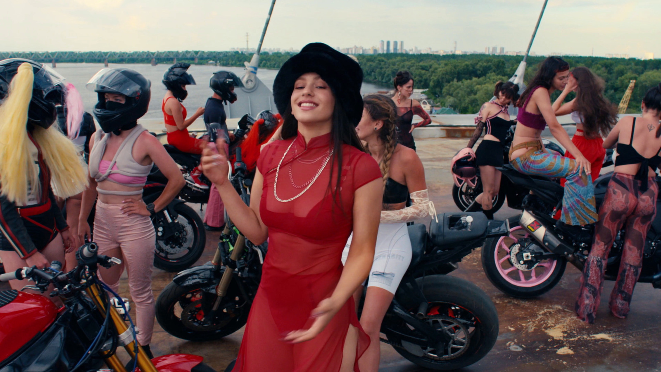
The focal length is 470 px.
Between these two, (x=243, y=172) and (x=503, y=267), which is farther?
(x=503, y=267)

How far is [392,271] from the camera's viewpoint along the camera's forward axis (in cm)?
248

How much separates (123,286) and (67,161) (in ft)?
6.48

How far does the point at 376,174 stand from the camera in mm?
1708

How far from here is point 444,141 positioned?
1126 centimetres

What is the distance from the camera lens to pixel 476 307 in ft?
8.79

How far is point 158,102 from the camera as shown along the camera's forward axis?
29.3 metres

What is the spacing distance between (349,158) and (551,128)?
2.78m

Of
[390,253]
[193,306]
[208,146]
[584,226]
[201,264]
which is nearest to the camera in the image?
[208,146]

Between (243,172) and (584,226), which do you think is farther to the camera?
(584,226)

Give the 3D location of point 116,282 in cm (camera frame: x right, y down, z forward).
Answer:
(-131, 59, 291)

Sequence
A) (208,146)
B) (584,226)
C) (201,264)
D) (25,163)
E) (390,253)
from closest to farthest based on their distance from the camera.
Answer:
1. (208,146)
2. (25,163)
3. (390,253)
4. (584,226)
5. (201,264)

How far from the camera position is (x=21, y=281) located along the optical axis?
2.35 m

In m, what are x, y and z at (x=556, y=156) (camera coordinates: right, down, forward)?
(1.83, -0.24, 3.84)

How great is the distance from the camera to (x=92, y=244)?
5.57ft

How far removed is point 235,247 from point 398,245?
0.89 metres

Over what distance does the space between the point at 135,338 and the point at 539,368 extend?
2.46 metres

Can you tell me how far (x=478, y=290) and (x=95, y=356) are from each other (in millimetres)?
1977

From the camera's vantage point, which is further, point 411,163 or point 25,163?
point 411,163

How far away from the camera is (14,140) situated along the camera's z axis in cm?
208

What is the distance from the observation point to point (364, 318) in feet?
7.91

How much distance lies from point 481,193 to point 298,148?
4271 mm

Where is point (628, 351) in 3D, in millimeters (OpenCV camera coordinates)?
(2014, 1117, 3205)
